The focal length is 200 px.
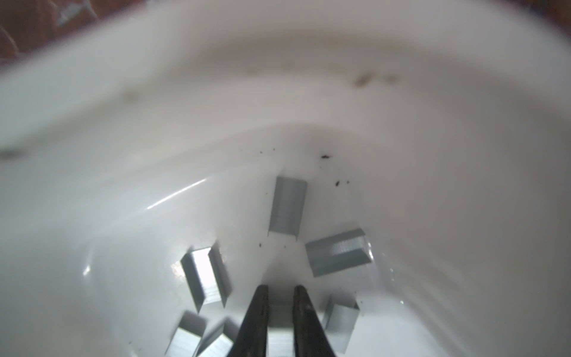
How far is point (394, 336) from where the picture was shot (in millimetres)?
97

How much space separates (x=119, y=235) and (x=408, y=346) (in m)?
0.144

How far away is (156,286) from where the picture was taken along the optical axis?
94 mm

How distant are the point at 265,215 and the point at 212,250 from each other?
0.093 ft

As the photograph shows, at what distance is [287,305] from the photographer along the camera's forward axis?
0.309 feet

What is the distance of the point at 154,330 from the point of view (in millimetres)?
98

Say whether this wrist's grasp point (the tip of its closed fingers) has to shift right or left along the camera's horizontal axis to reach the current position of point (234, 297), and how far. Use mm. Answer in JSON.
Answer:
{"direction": "left", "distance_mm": 19}

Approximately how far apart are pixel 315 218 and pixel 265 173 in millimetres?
28

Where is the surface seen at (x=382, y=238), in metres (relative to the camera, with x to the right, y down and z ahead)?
(0.045, 0.024, 0.087)

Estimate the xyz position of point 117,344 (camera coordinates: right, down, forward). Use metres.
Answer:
(-0.080, 0.077, 0.100)

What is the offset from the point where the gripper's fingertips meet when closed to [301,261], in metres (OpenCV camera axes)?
(0.012, -0.016, -0.004)

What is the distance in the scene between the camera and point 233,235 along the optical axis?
8.9 centimetres

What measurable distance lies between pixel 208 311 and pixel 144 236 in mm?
44

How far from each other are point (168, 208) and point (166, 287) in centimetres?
3.7

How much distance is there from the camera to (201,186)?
8.3cm

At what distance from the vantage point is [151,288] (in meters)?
0.094

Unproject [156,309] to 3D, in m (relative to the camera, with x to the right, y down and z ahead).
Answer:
(-0.058, 0.058, 0.096)

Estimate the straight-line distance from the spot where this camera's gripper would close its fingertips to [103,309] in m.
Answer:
0.083

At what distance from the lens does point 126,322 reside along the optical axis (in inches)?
3.83

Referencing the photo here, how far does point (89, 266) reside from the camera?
9.2cm

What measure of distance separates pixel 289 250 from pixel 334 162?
0.041 meters
